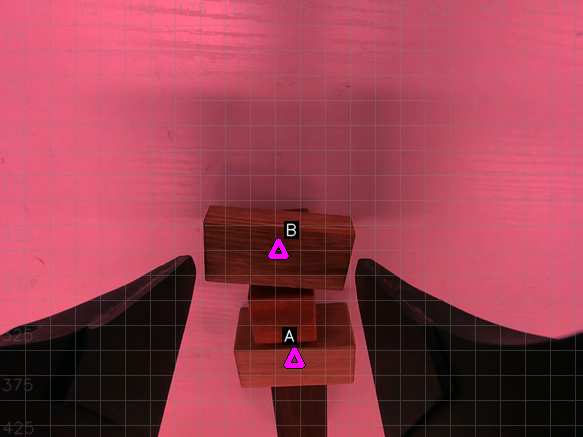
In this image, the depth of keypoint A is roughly 6.8 inches.
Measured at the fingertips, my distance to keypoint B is 0.5 inches.
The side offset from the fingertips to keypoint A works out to 0.3 inches right.
